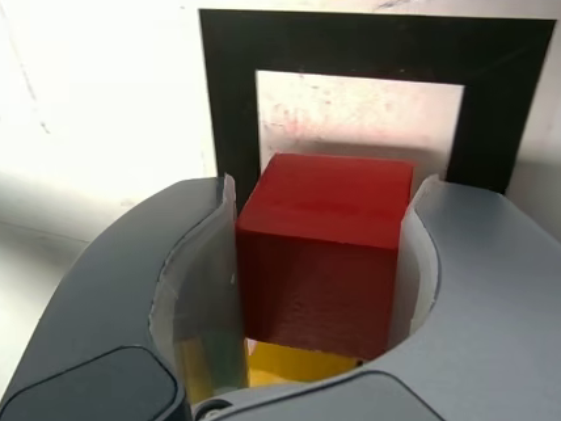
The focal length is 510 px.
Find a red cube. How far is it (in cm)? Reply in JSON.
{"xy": [320, 219], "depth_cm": 12.1}
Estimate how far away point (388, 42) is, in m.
0.142
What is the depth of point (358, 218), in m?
0.120
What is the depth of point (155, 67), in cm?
17.6
